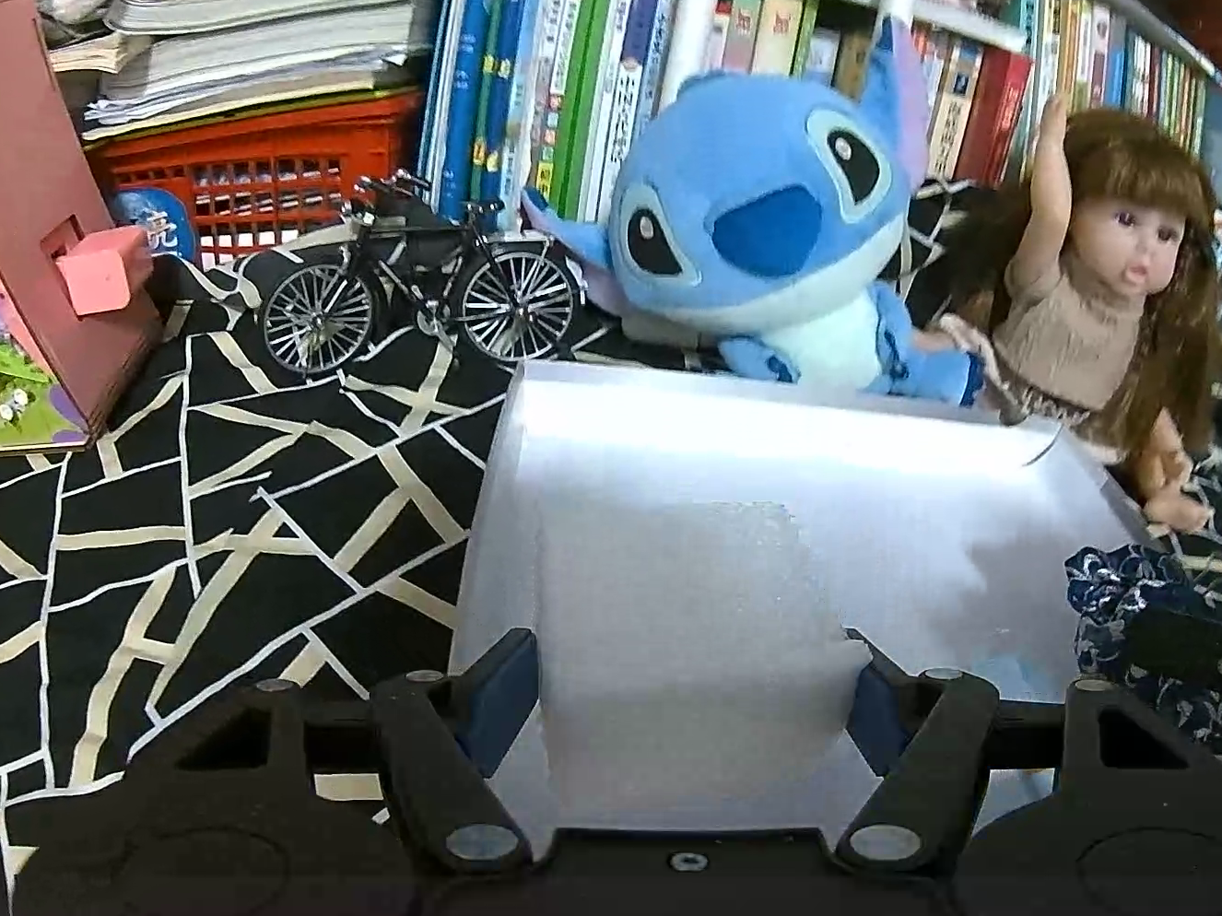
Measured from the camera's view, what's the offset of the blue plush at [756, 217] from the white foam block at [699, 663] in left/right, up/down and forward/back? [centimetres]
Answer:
Right: 2.6 centimeters, up: 14.1 centimeters, forward: 15.7 centimeters
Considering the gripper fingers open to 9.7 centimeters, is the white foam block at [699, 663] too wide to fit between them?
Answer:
No
